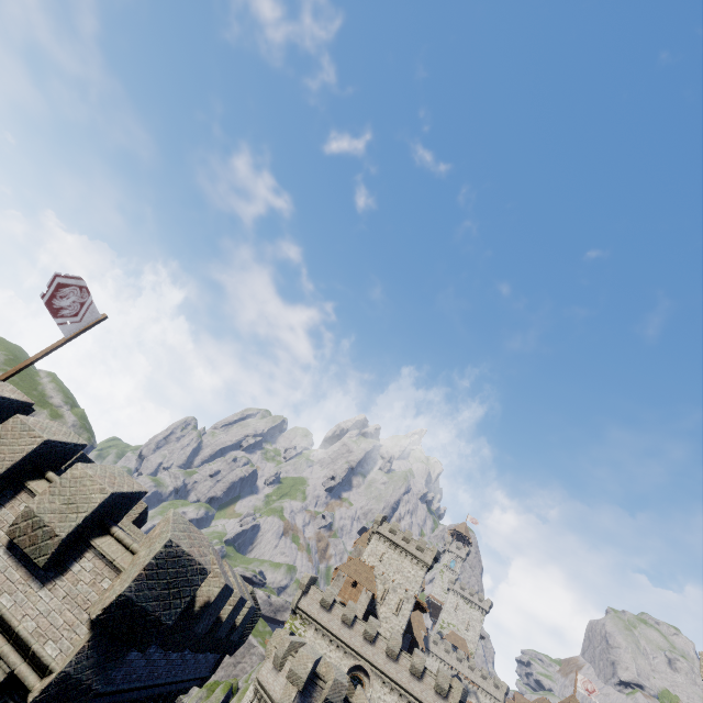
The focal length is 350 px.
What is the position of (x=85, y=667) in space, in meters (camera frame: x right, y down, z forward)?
(-5.09, 6.04, 6.72)

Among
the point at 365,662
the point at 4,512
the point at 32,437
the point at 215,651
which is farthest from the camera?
the point at 365,662

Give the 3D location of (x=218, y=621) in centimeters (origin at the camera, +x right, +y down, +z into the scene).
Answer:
(-417, 843, 1099)

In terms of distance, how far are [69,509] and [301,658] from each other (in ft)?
79.7

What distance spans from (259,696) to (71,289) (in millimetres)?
30434

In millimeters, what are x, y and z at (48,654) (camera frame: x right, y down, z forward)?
(-5791, 5791, 6727)

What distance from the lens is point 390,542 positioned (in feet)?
193

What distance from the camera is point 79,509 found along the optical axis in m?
7.99

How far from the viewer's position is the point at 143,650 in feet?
23.8

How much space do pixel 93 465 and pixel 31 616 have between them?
3.13m

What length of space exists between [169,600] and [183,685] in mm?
8123

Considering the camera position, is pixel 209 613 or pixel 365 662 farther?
pixel 365 662

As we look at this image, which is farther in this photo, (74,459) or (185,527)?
(74,459)

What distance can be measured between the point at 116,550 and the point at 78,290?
9.01m

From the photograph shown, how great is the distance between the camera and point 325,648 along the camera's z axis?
40438 mm

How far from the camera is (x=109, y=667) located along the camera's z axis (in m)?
6.95

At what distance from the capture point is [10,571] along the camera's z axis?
24.7 feet

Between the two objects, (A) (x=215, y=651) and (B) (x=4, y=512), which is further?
(A) (x=215, y=651)

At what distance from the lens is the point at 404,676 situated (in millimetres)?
39125

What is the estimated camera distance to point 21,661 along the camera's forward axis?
6727 mm

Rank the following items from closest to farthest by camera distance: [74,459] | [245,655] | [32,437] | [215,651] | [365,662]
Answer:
1. [32,437]
2. [215,651]
3. [74,459]
4. [365,662]
5. [245,655]

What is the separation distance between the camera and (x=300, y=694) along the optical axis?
2350cm

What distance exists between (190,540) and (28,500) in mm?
4084
